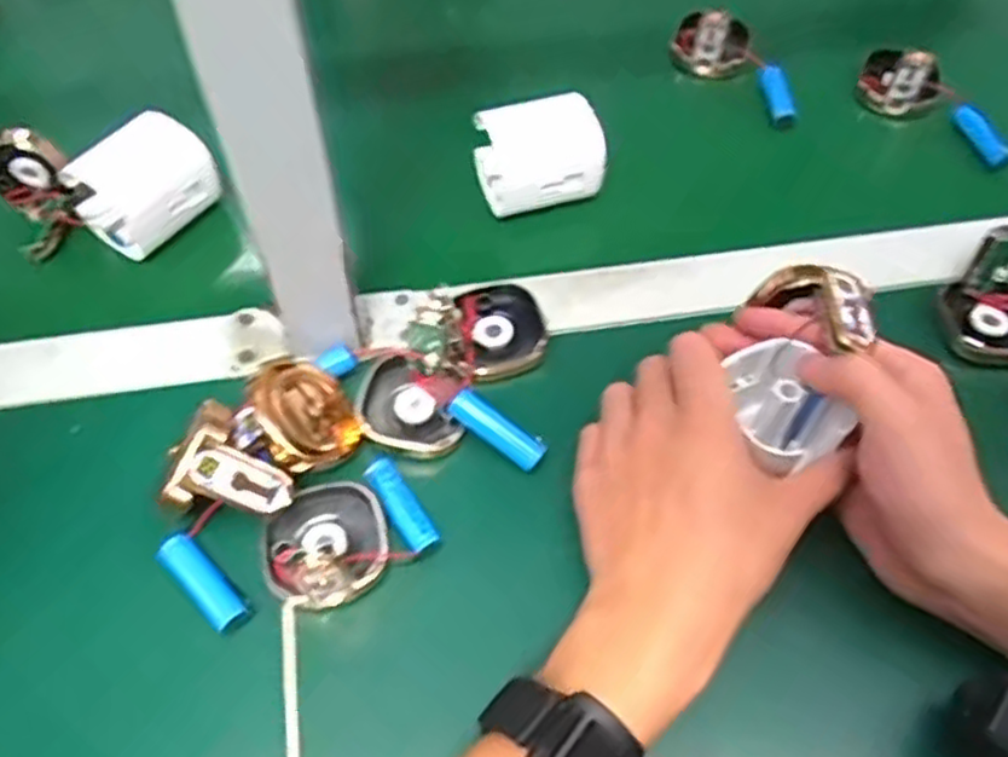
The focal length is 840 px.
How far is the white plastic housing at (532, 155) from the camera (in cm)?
48.6
